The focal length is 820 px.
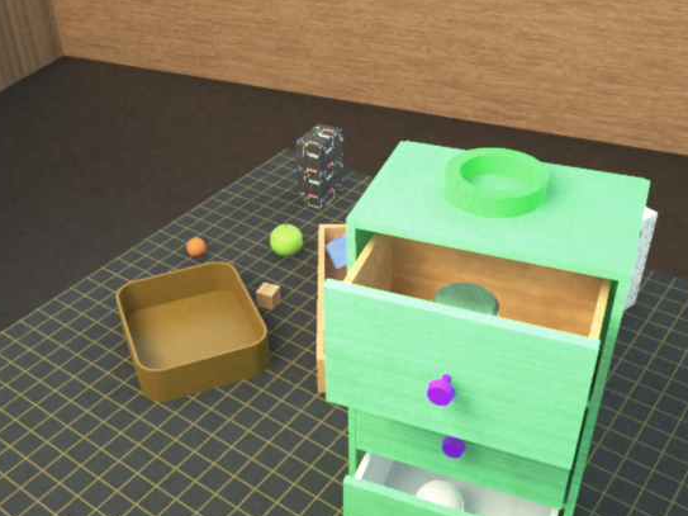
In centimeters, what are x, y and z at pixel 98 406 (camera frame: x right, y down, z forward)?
(-41.2, 24.9, 135.3)

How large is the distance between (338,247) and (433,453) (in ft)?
2.01

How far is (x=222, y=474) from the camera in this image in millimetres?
1236

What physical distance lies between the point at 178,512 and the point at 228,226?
0.76 m

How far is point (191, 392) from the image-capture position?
1373mm

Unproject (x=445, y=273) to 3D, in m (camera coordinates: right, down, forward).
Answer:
(0.117, 0.018, 0.961)

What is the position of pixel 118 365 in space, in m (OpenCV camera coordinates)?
(-0.400, 0.191, 1.434)

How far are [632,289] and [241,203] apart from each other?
0.85 metres

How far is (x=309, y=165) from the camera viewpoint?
70.79 inches

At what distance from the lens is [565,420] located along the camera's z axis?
770 millimetres

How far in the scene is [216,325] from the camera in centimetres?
151.8

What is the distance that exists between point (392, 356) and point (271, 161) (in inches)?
50.80

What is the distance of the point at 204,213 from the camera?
1.84 metres

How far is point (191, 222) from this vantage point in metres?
1.81

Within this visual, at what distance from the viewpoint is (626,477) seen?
123.4cm

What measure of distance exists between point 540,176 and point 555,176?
5.5 centimetres

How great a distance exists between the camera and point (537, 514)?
116.5 centimetres
